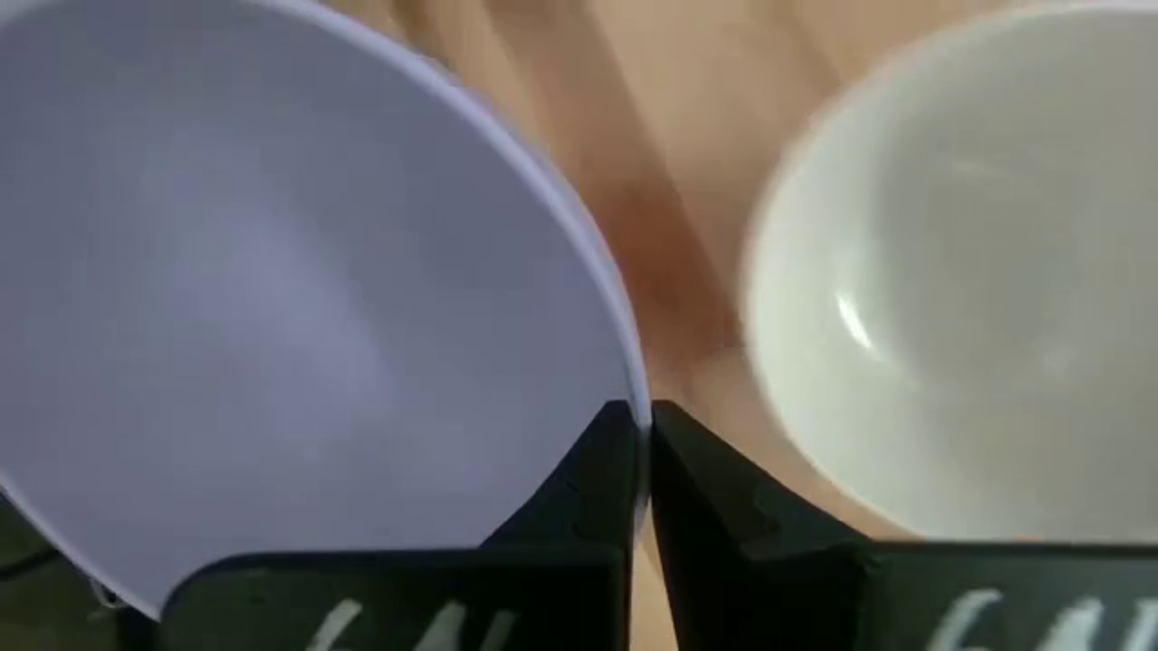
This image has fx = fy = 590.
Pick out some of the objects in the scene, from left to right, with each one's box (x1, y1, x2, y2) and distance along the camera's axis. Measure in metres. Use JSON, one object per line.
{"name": "white bowl", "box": [0, 0, 650, 617], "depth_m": 0.137}
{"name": "white bowl", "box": [744, 2, 1158, 541], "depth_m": 0.229}

